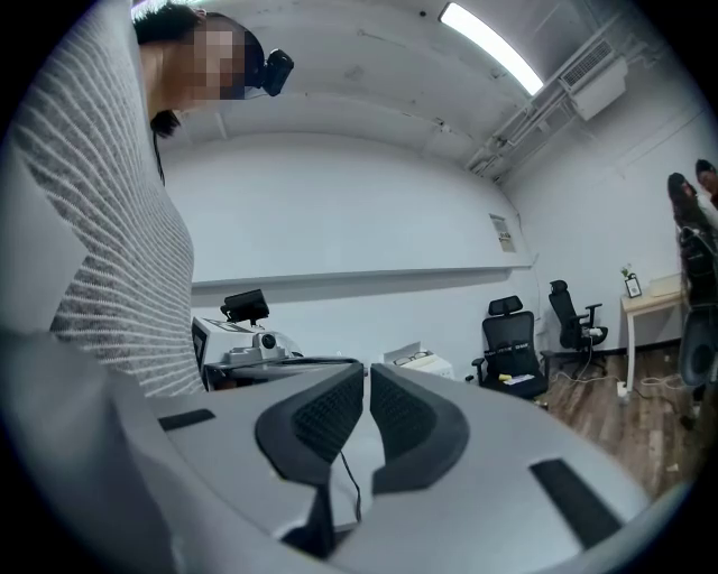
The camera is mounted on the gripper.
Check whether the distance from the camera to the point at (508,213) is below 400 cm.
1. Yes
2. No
1
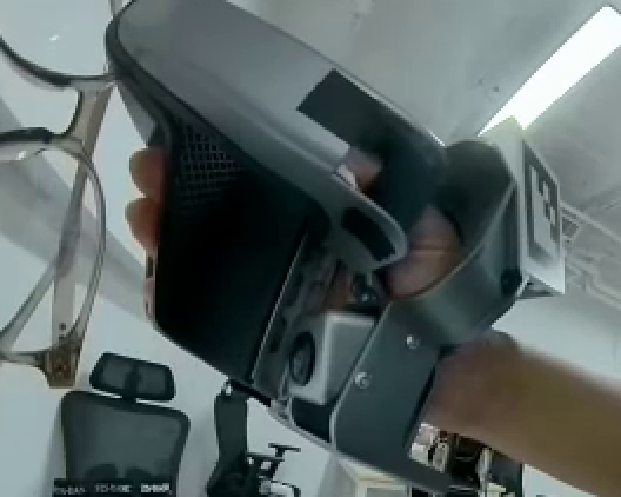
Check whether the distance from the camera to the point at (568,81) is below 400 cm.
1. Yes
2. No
1
